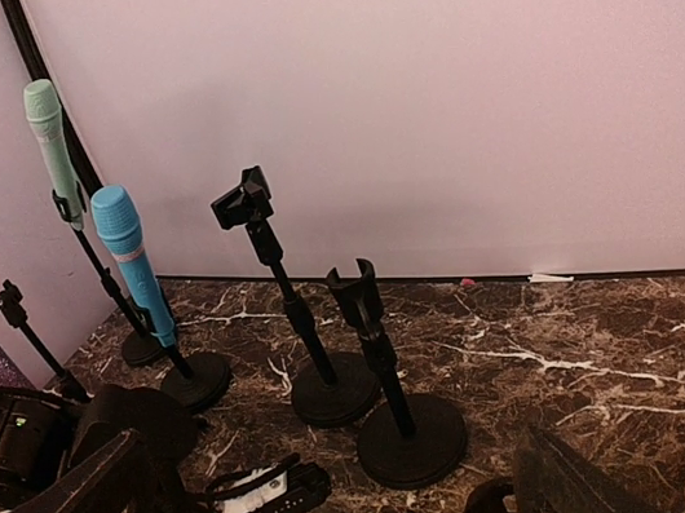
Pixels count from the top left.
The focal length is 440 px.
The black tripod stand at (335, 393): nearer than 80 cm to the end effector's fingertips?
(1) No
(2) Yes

(2)

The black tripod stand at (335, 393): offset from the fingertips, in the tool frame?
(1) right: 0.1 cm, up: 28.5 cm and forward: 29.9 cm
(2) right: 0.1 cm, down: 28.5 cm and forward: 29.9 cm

(2)

